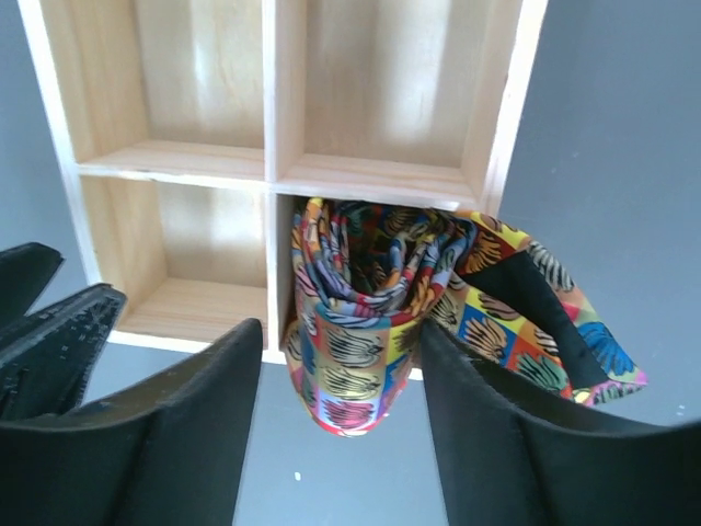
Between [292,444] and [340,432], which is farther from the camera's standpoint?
[292,444]

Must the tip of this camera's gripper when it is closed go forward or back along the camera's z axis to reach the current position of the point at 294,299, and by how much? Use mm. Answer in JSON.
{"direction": "forward", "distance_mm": 39}

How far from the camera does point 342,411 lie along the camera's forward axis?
142 mm

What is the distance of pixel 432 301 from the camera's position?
0.126m

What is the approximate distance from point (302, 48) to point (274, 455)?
256mm

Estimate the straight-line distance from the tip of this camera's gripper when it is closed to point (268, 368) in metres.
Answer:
0.129

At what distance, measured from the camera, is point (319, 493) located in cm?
31.3

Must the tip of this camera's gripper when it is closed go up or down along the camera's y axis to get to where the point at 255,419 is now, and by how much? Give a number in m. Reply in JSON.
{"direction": "down", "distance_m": 0.081}

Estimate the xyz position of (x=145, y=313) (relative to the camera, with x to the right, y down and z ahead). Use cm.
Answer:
(-9.7, 2.2, 20.1)

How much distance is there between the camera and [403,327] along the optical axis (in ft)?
0.407

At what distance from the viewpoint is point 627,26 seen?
16.3 centimetres

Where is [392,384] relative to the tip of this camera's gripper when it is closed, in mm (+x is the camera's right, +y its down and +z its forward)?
(17, 18, -10)

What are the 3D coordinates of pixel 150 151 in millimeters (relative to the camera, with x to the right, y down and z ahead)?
(-84, -48, 179)

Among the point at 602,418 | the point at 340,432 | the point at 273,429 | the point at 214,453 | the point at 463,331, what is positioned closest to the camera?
the point at 602,418

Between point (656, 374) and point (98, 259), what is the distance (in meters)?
0.286

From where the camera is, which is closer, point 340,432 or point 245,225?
point 340,432

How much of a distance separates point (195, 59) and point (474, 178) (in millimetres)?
128

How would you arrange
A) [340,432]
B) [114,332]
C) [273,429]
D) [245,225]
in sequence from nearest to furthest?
[340,432]
[114,332]
[245,225]
[273,429]

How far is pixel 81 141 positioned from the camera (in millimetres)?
157

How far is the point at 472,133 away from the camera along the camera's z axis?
174mm

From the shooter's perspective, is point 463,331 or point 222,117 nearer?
point 463,331

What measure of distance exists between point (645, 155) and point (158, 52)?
214 mm

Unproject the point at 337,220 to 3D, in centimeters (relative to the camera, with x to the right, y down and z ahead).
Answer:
(-0.4, -1.6, 14.7)

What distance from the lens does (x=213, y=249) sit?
0.226m

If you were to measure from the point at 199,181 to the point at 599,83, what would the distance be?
162 mm

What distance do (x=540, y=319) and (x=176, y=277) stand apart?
0.186 m

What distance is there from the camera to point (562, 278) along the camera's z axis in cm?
11.8
